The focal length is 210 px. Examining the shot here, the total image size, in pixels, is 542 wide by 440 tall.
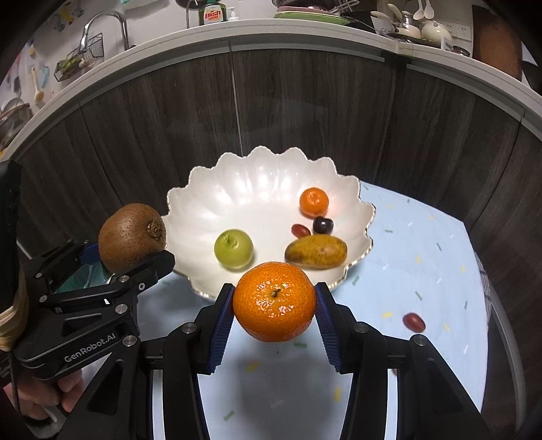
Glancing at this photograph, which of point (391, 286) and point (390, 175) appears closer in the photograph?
point (391, 286)

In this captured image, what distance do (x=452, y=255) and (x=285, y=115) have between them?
0.474 metres

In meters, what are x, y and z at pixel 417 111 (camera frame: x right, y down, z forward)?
(0.371, -0.317, 0.375)

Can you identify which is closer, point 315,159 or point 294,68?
point 294,68

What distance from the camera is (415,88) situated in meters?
0.345

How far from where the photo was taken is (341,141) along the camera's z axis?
54.1 cm

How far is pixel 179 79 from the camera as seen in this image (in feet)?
1.087

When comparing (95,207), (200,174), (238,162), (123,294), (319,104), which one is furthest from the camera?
(95,207)

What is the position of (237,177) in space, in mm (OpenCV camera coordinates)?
(-64, -98, 356)

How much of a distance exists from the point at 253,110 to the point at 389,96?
398 millimetres

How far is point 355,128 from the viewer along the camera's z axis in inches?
20.20

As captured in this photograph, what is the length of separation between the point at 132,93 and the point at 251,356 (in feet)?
1.826

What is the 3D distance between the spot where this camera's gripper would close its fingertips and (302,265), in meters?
0.126

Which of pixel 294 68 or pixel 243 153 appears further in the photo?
pixel 243 153

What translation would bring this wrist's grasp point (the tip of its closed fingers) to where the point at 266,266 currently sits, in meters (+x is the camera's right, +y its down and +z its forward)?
(-0.005, -0.019, -0.017)

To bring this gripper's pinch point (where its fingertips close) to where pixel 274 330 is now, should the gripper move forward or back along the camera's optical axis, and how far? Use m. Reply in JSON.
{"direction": "back", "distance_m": 0.034}

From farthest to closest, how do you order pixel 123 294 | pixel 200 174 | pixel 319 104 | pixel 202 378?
pixel 319 104 → pixel 200 174 → pixel 202 378 → pixel 123 294

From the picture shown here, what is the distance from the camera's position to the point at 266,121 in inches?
18.11

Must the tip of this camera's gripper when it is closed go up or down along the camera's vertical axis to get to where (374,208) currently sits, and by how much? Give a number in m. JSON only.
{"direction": "up", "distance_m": 0.069}

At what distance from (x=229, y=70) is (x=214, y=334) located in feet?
1.598

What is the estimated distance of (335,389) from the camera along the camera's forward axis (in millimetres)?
167

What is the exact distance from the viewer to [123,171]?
44.9cm

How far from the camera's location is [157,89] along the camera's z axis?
13.02 inches

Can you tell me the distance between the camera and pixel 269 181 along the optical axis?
1.193 ft

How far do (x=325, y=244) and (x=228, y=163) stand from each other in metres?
0.225

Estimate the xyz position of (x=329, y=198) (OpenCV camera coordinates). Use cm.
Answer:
(8.9, -5.6, 32.3)

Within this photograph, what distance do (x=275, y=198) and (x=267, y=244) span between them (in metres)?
0.103
